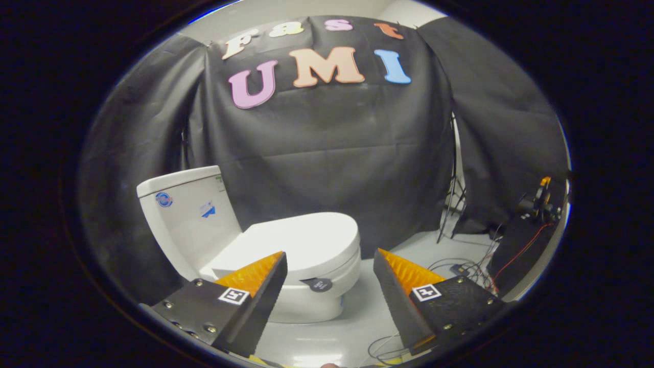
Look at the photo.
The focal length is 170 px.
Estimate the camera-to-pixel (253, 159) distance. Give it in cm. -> 76.9
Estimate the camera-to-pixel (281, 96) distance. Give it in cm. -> 70.0
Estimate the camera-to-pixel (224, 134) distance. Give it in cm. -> 74.5
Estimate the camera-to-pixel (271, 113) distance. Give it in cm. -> 72.3
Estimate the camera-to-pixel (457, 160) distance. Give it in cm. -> 81.9
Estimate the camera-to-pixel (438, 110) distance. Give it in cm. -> 69.6
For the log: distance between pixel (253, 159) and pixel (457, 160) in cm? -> 118.2
